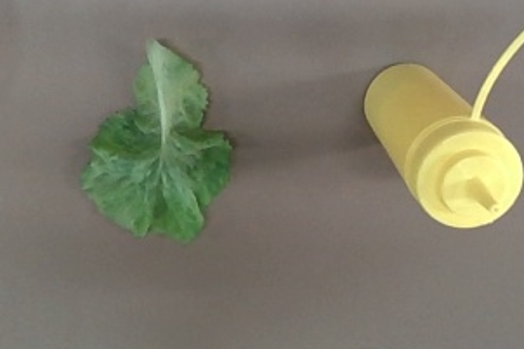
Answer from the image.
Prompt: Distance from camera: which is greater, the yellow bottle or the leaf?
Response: The leaf.

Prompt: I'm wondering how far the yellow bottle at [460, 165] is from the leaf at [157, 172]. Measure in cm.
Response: 25.3 cm.

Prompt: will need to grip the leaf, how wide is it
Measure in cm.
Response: 11.1 cm.

